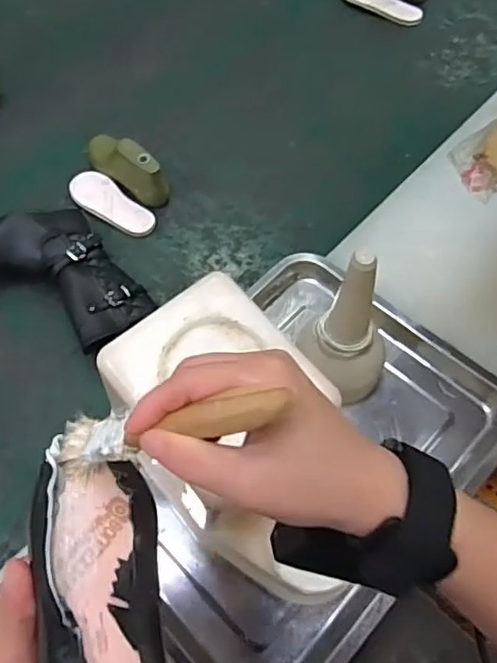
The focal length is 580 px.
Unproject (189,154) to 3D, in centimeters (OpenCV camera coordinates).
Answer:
(-8.8, -26.5, 85.1)

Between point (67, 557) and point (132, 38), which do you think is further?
point (132, 38)

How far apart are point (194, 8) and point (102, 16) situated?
162 mm

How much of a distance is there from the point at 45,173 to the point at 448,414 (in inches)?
24.25

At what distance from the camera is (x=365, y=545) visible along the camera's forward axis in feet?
0.857

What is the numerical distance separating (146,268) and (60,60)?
435mm

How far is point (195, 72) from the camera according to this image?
921 millimetres

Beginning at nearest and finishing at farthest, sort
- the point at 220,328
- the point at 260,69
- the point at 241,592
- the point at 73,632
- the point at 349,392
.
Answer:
1. the point at 73,632
2. the point at 220,328
3. the point at 241,592
4. the point at 349,392
5. the point at 260,69

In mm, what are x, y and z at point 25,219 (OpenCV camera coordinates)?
(-273, -137, 683)

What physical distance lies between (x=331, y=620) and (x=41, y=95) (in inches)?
32.11

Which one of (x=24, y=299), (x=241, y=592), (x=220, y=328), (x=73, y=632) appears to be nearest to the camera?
(x=73, y=632)

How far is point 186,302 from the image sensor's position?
46.1cm

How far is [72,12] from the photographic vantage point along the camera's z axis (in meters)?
0.969

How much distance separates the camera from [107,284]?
0.680 meters

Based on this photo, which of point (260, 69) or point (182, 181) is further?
point (260, 69)

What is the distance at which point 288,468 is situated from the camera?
246 mm

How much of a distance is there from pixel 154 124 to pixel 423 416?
1.920ft

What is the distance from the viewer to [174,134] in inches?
34.35

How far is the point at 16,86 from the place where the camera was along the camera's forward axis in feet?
2.881

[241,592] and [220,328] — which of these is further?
[241,592]

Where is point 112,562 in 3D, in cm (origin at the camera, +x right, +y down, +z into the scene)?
(-6.4, 10.8, 27.4)

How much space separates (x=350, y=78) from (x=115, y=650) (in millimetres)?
883

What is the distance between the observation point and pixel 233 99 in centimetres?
90.4
